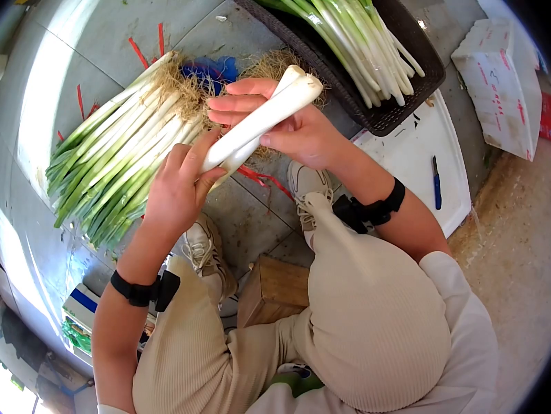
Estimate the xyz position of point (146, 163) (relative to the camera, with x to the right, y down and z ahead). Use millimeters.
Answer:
(-322, -113, 455)

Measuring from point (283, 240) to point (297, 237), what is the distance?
1.73 inches

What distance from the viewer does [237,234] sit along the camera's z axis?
2.020 ft

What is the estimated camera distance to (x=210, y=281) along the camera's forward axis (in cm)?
47.8

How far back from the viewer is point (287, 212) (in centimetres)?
60.2

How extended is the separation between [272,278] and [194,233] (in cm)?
24.8

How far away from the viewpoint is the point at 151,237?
0.242 m

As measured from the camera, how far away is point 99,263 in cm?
60.7

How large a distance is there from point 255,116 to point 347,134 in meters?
0.393

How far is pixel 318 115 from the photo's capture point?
214mm

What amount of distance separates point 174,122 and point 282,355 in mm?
553

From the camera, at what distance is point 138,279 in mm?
238

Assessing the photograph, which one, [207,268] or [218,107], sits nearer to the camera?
[218,107]

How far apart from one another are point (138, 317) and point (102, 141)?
44.3 cm

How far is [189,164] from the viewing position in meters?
0.235

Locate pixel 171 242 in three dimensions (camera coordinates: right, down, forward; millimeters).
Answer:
(-141, 48, 262)

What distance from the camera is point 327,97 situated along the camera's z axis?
18.39 inches

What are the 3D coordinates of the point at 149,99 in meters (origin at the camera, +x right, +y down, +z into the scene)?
(-0.269, -0.240, 0.360)

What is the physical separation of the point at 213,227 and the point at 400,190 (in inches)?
18.84
